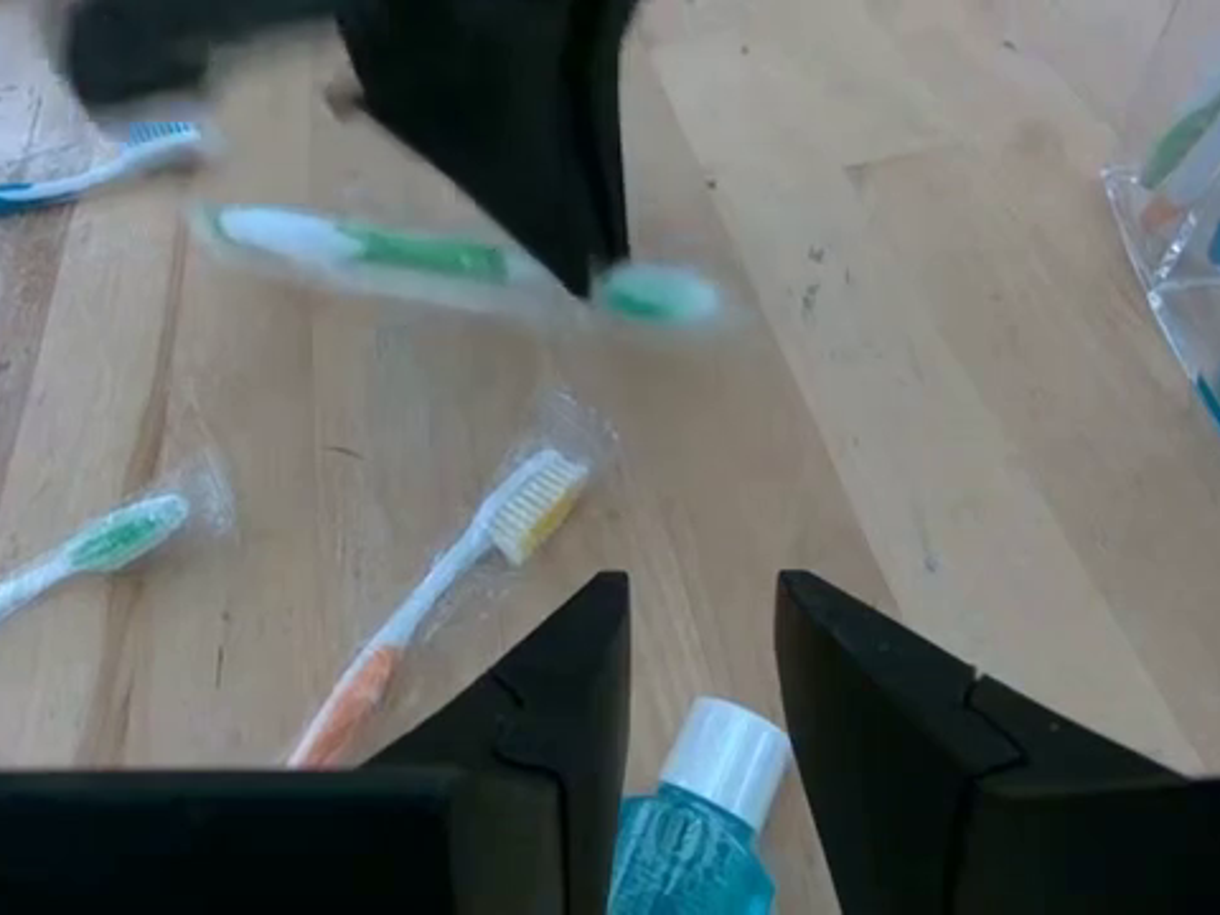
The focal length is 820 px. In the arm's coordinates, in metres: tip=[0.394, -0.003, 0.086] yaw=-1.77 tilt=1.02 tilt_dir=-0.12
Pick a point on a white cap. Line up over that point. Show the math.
White cap: at (728, 756)
Spot straight below the gripper: (717, 757)
Gap right in the picture ~ 0.002 m
Gap up in the picture ~ 0.000 m
Picture right, in the arm's axes = (cos(yaw), sin(yaw)) = (cos(-1.77), sin(-1.77)) = (-0.198, -0.980)
Picture up, in the arm's axes = (-sin(yaw), cos(yaw)) = (0.980, -0.198)
Move = gap right * picture right + gap up * picture up = 0.002 * (-0.198, -0.980) + 0.000 * (0.980, -0.198) = (0.000, -0.002) m
Goal = tip + move = (0.394, -0.003) + (0.000, -0.002) = (0.394, -0.005) m
Length of the move = sqrt(0.000**2 + (-0.002)**2) = 0.002 m
Lined up already (within 0.02 m)? 0.002 < 0.02, so yes
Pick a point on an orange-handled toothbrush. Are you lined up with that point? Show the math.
Orange-handled toothbrush: at (397, 629)
Spot straight below the gripper: (717, 757)
Gap right in the picture ~ -0.077 m
Gap up in the picture ~ 0.038 m
Picture right, in the arm's axes = (cos(yaw), sin(yaw)) = (cos(-1.77), sin(-1.77)) = (-0.198, -0.980)
Picture up, in the arm's axes = (-sin(yaw), cos(yaw)) = (0.980, -0.198)
Move = gap right * picture right + gap up * picture up = -0.077 * (-0.198, -0.980) + 0.038 * (0.980, -0.198) = (0.052, 0.068) m
Goal = tip + move = (0.394, -0.003) + (0.052, 0.068) = (0.446, 0.065) m
Length of the move = sqrt(0.052**2 + 0.068**2) = 0.086 m
Lined up (within 0.02 m)? 0.086 >= 0.02, so no
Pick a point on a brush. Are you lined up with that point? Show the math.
Brush: at (440, 260)
Spot straight below the gripper: (717, 757)
Gap right in the picture ~ -0.082 m
Gap up in the picture ~ 0.170 m
Picture right, in the arm's axes = (cos(yaw), sin(yaw)) = (cos(-1.77), sin(-1.77)) = (-0.198, -0.980)
Picture up, in the arm's axes = (-sin(yaw), cos(yaw)) = (0.980, -0.198)
Move = gap right * picture right + gap up * picture up = -0.082 * (-0.198, -0.980) + 0.170 * (0.980, -0.198) = (0.183, 0.047) m
Goal = tip + move = (0.394, -0.003) + (0.183, 0.047) = (0.577, 0.044) m
Length of the move = sqrt(0.183**2 + 0.047**2) = 0.189 m
Lined up (within 0.02 m)? 0.189 >= 0.02, so no
